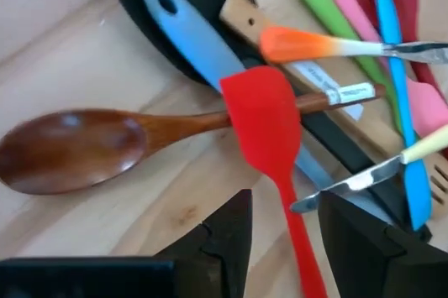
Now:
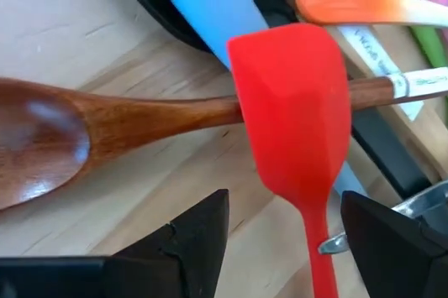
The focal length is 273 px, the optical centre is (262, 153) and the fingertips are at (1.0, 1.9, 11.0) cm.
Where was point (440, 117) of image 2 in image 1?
[382, 116]
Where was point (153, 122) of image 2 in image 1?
[180, 128]
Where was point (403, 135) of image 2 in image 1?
[349, 129]
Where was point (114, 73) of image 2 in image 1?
[155, 101]
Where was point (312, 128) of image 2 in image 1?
[273, 125]
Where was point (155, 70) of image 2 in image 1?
[179, 97]
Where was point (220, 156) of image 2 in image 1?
[221, 148]
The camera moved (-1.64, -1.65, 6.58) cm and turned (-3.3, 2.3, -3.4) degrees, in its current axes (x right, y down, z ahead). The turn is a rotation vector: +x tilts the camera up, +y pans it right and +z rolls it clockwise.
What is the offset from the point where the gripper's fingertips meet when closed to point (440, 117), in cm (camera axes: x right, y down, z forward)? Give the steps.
In image 1: (382, 116)
Lens distortion: small
Corrected for the turn = (382, 116) rotated by (3.3, -2.3, 3.4) degrees = (373, 107)
Disparity in x = 373 - 440 = -67 px
Pixels from centre = 373 - 262 = 111 px
Depth = (focal length · move right - pixels from centre · move ahead) / disparity = (273 · (-1.64) - 111 · 6.58) / (-67) = (-447.72 - 730.38) / (-67) = -1178.1 / (-67) = 17.6 cm
Right of the camera ≈ 11.7 cm
Down from the camera ≈ -2.3 cm
Offset = (right, down, depth) - fingertips = (11.7, -2.3, 17.6) - (1.0, 1.9, 11.0) = (10.7, -4.2, 6.6) cm
Would the fingertips close on that exact spot? no
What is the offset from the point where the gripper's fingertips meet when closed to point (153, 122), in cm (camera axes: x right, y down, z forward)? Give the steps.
In image 1: (180, 128)
Lens distortion: small, but the shift is too small to rely on once the turn is undone
Depth ≈ 9.0 cm
Right of the camera = (x - centre x) · depth / focal length = (153 - 262) · 9.0 / 273 = -3.6 cm
Down from the camera = (y - centre y) · depth / focal length = (122 - 153) · 9.0 / 273 = -1.0 cm
Offset = (right, down, depth) - fingertips = (-3.6, -1.0, 9.0) - (1.0, 1.9, 11.0) = (-4.6, -2.9, -2.0) cm
Would the fingertips close on that exact spot? no
